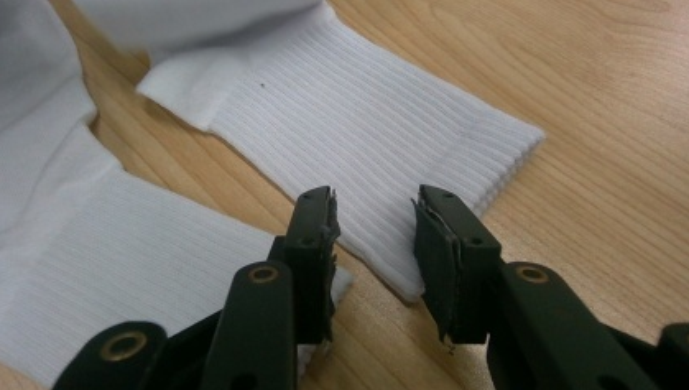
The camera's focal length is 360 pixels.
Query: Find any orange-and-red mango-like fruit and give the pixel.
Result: Can't see any orange-and-red mango-like fruit.
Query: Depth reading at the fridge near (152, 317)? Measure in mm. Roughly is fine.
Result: No fridge visible.
Query: What's the z-distance of pixel (262, 120) from the camera? Measure in mm. Roughly is fine.
Result: 143
Query: From this vantage point, how far off is the ribbed cuff near (367, 122)? Measure in mm. Roughly is fine.
Result: 137
